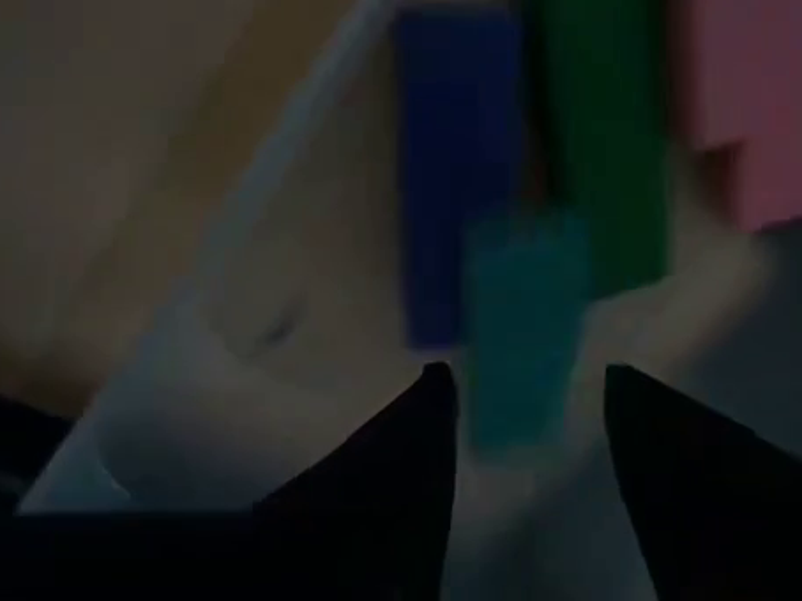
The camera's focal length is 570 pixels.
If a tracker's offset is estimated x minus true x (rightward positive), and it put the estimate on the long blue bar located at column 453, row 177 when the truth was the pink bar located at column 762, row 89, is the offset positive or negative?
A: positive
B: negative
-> B
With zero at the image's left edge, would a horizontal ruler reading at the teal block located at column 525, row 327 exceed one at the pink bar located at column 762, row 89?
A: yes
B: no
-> B
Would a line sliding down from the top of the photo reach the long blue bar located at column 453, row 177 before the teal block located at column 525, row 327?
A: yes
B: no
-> A
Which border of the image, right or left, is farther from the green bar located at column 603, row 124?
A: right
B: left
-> B
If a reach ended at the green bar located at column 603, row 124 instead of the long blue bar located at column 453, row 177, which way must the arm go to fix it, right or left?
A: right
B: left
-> B
